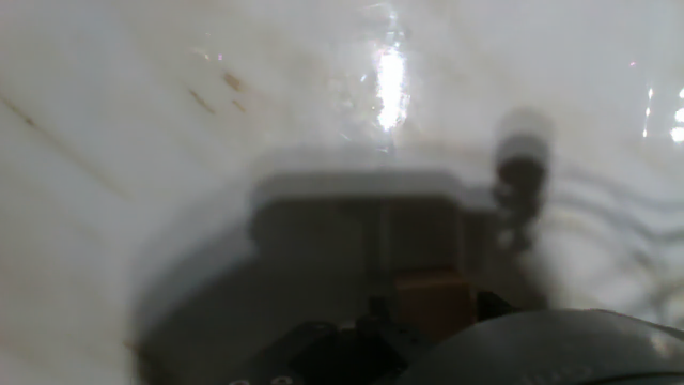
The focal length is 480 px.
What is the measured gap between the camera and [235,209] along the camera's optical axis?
0.22 meters

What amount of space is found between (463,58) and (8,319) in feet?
0.80

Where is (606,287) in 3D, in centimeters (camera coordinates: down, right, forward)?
(4.5, 12.4, 23.5)

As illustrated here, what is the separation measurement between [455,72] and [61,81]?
177 mm

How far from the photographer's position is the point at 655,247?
233 mm

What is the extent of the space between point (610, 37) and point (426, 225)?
11.9 cm

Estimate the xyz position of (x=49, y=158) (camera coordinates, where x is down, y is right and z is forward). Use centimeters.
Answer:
(-1.6, -13.5, 21.9)

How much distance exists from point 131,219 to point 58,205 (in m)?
0.03

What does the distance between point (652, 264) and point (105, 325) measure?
0.26m

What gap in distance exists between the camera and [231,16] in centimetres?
21.6

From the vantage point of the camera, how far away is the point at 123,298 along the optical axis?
226mm

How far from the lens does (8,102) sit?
216 millimetres

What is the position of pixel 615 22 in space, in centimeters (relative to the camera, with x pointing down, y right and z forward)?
(-7.8, 12.1, 22.1)

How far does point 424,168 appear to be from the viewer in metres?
0.23

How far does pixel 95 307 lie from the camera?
226 millimetres

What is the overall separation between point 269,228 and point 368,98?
0.247 feet

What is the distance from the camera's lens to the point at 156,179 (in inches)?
8.72

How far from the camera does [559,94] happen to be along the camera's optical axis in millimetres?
224
